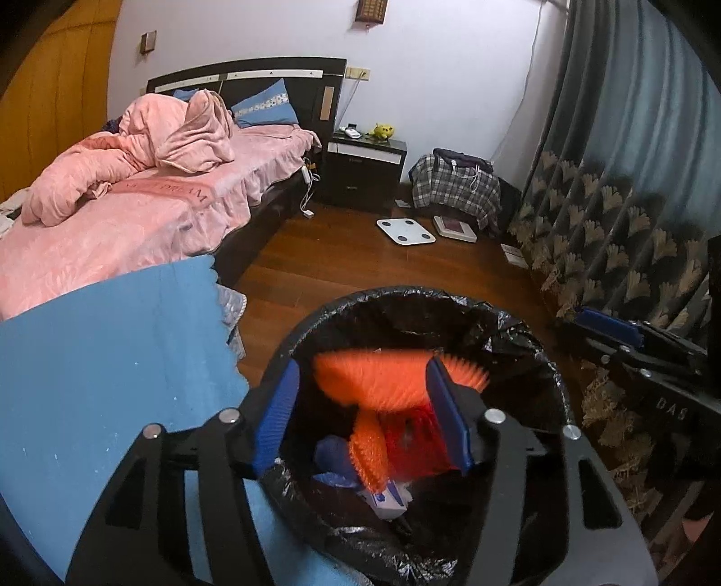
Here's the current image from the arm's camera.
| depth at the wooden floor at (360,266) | 132.3 centimeters |
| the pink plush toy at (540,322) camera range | Not visible |
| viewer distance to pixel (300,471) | 19.4 centimeters |
